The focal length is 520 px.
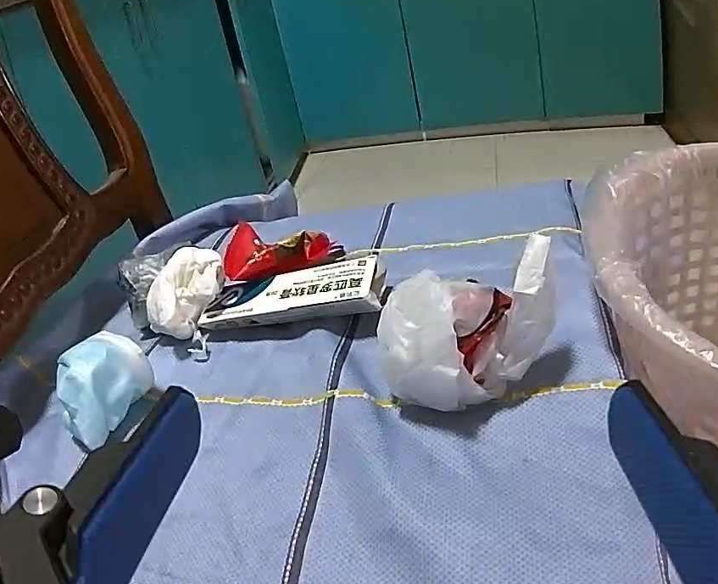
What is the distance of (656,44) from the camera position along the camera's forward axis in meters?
1.321

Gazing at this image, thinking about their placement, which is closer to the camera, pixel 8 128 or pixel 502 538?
pixel 502 538

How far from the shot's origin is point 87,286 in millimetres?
450

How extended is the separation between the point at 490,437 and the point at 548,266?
0.088 metres

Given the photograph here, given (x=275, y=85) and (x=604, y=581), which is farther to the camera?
(x=275, y=85)

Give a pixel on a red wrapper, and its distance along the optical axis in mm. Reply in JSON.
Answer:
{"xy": [279, 249], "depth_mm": 372}

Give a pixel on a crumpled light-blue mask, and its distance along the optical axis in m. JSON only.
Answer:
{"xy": [102, 377], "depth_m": 0.301}

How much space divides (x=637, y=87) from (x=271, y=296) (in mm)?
1582

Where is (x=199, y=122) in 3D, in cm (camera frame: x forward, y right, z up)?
(117.9, -39.3, 40.0)

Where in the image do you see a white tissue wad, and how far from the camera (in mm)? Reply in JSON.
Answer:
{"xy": [182, 291], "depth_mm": 361}

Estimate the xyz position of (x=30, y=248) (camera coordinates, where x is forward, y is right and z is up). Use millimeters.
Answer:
(349, -258, 28)

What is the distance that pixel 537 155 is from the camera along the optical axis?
1481mm

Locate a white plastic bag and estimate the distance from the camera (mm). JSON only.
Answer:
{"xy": [458, 343], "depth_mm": 242}

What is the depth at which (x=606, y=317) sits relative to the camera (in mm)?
286

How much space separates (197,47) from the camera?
1143 mm

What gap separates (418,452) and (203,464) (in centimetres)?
12.3

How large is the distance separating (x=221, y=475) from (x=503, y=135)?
1607 mm

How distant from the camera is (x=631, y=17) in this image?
4.237 ft

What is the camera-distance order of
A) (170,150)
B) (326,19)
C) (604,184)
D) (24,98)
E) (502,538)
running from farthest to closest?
(326,19), (170,150), (24,98), (604,184), (502,538)

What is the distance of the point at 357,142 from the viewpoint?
5.846 feet

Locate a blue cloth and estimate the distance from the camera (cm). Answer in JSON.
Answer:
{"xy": [416, 499], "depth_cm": 22.6}

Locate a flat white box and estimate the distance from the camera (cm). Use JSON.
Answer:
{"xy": [297, 301], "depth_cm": 33.9}

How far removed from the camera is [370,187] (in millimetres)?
1528
